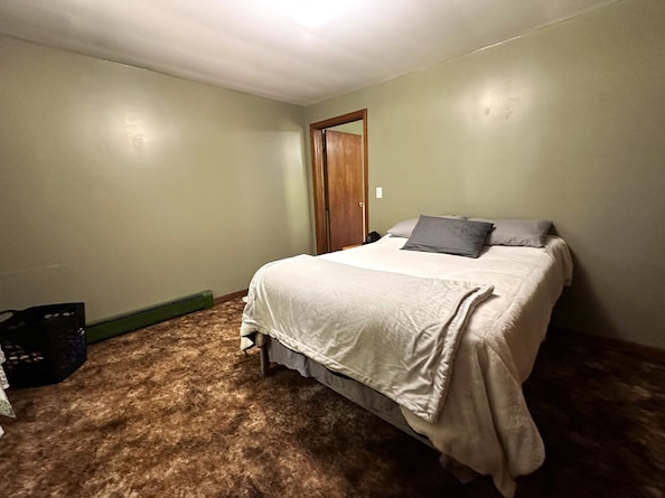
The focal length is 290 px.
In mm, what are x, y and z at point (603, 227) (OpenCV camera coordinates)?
(1977, -151, 2204)

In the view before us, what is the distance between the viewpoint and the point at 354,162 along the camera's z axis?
4.64 m

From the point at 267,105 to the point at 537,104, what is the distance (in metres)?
2.77

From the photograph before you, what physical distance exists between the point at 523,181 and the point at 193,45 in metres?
2.83

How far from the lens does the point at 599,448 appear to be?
53.9 inches

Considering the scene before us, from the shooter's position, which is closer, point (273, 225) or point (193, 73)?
point (193, 73)

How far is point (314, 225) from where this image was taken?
168 inches

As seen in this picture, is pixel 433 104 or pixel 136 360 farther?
pixel 433 104

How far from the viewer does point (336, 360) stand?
1394 mm

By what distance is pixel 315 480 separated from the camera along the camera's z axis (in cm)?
124

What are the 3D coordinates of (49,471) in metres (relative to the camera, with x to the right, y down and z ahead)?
(-1.30, 1.02, 1.29)

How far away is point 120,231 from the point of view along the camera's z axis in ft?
8.59

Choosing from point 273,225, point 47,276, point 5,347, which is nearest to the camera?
point 5,347

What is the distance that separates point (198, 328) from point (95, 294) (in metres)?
0.92

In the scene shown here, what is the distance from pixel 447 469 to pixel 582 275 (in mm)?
1948

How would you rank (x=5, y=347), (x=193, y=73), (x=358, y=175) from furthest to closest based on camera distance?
(x=358, y=175) → (x=193, y=73) → (x=5, y=347)

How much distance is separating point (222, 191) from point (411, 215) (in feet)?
6.91

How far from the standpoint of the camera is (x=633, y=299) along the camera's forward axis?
7.11 ft

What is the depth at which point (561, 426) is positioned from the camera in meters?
1.50

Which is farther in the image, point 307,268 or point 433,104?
point 433,104

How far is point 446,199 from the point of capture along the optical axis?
9.59 feet

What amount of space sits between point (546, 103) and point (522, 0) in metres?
0.75

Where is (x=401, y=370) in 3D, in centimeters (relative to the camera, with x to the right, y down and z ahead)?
(27, 48, 116)
